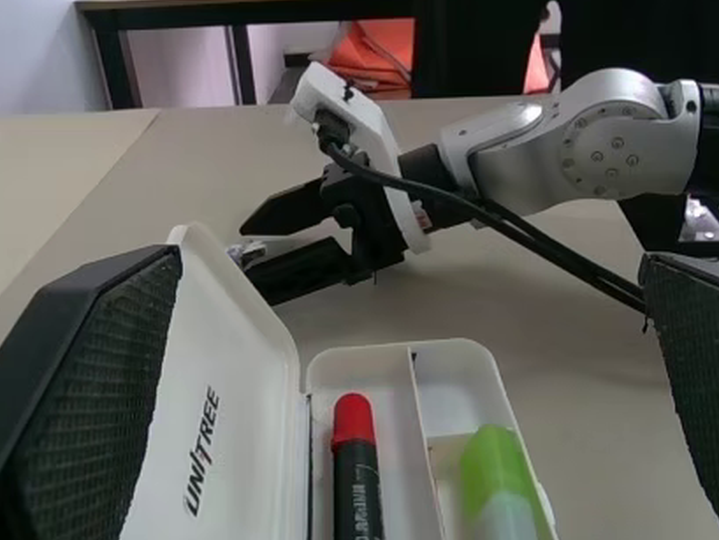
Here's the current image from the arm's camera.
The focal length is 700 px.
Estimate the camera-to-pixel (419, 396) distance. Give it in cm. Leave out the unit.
31.6

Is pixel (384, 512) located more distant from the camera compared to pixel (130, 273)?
Yes

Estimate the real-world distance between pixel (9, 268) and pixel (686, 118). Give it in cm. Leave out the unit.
40.5

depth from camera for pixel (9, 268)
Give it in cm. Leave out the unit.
44.3

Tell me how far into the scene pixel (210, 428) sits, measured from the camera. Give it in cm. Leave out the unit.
22.5

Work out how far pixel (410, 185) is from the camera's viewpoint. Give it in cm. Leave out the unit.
34.8

